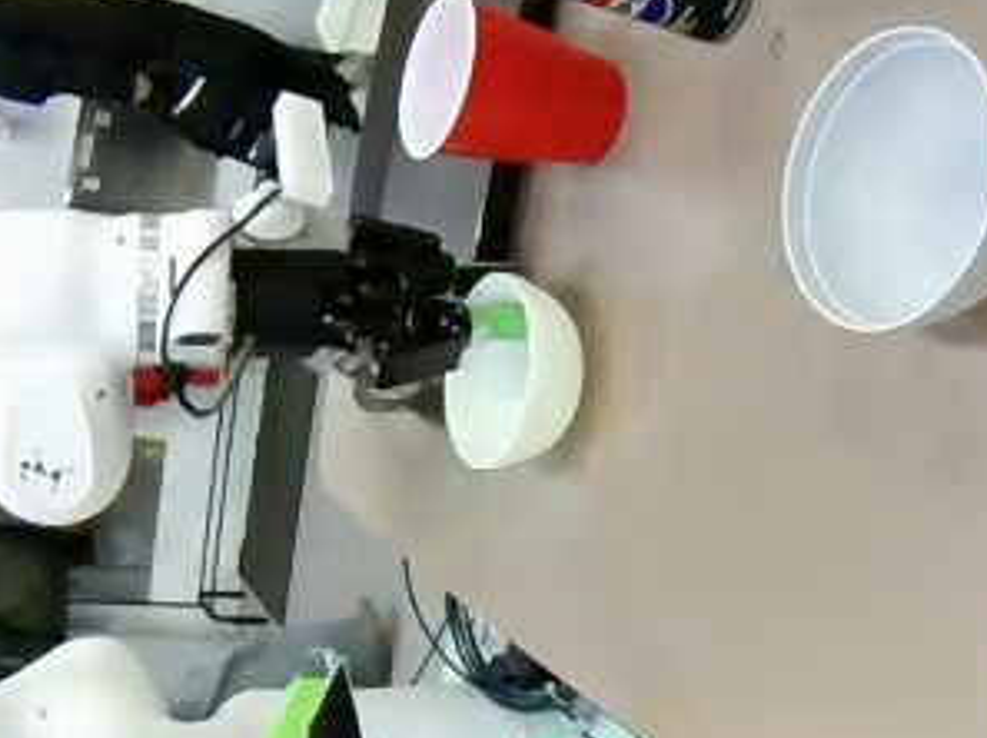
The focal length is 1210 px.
> Could a parallel gripper set to 4.9 centimetres close around the red cup located at <493, 91>? Write 1 for yes and 0 for no.
0
> Which is closer: the white bowl located at <912, 177>, the red cup located at <493, 91>?
The white bowl
> Please tell me how long the red cup located at <493, 91> is. (in centimeters) Say it as you would aloud.
Twelve centimetres
> What's the as-the-crow-flies distance from the red cup located at <493, 91> to the white bowl located at <912, 177> in centimeters? Say it as you would aloud.
Twenty-four centimetres
